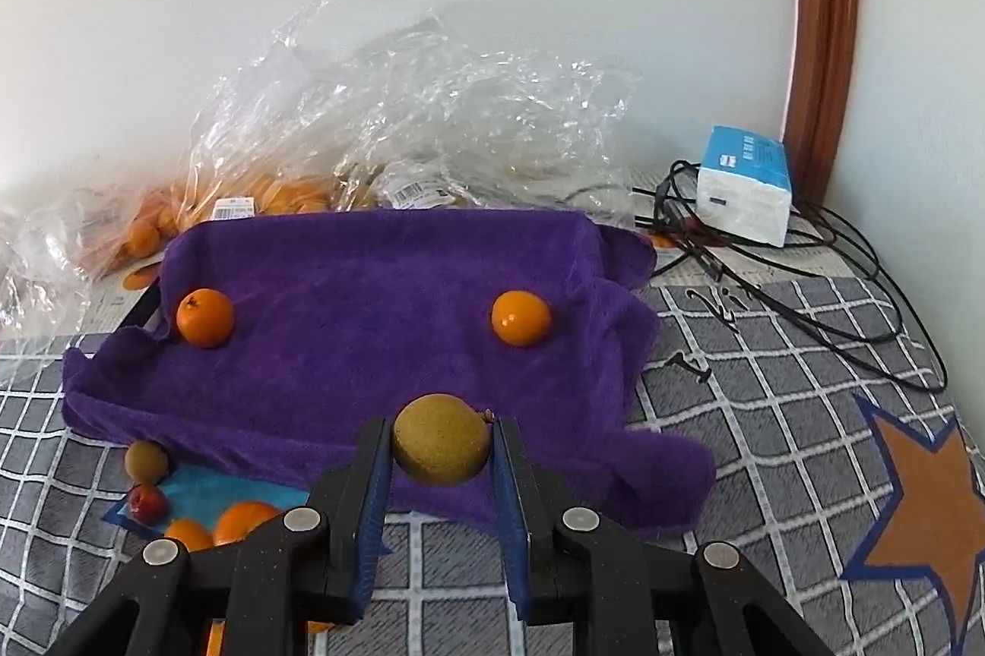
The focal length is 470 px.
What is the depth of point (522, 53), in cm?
35.0
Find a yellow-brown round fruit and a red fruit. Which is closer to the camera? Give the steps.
Yellow-brown round fruit: at (441, 439), depth ≈ 10.9 cm
Red fruit: at (150, 501), depth ≈ 20.3 cm
Comparison: 10.9 < 20.3
Answer: yellow-brown round fruit
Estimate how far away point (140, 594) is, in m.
0.05
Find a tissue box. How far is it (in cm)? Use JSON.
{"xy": [744, 182], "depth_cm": 32.0}
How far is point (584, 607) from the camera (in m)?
0.06
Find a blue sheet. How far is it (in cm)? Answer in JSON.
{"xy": [203, 493], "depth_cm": 22.2}
